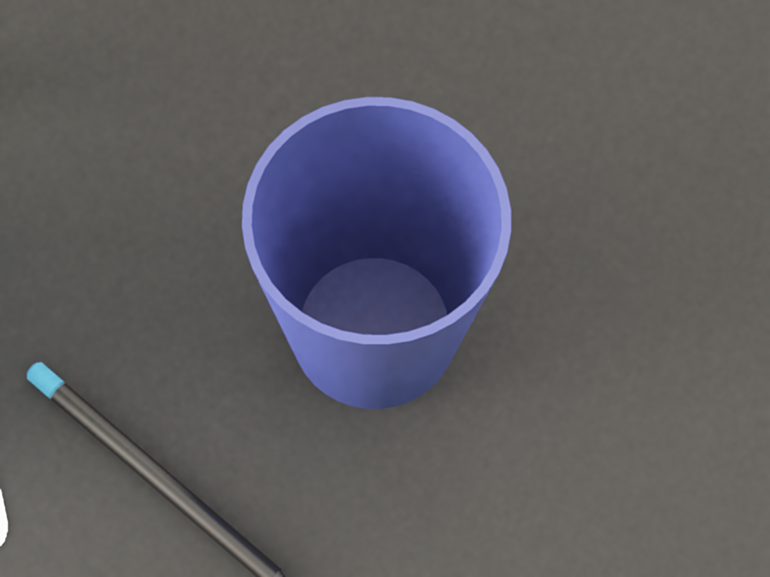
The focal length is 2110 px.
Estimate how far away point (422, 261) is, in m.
0.752
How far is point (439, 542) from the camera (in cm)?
72.9
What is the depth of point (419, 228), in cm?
73.5
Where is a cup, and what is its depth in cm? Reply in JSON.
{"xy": [376, 243], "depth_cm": 75.3}
